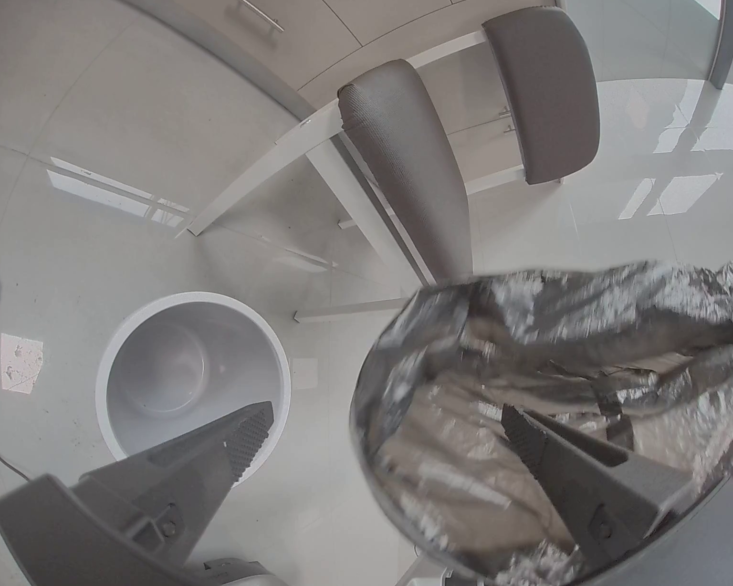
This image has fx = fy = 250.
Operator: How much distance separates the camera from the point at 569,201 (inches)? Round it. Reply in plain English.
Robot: The estimated depth of the point at 569,201 from the camera is 30 inches.
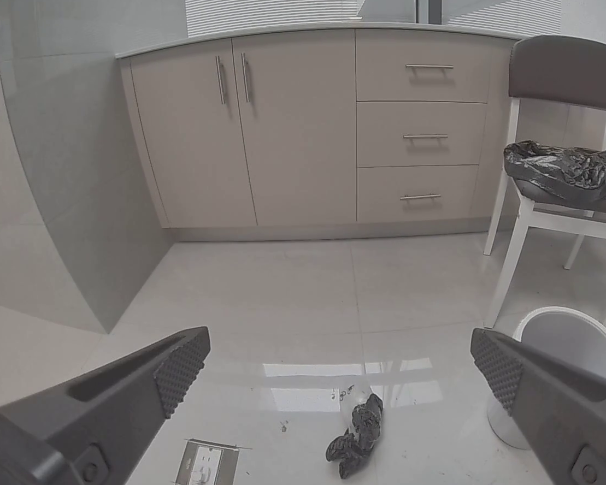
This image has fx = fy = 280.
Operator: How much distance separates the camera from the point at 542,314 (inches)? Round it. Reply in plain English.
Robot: The estimated depth of the point at 542,314 from the camera is 17 inches.
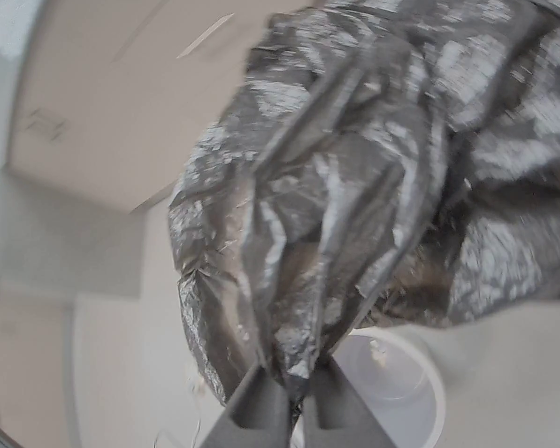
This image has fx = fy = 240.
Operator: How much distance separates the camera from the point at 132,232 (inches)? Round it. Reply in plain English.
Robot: The estimated depth of the point at 132,232 from the camera is 46 inches.
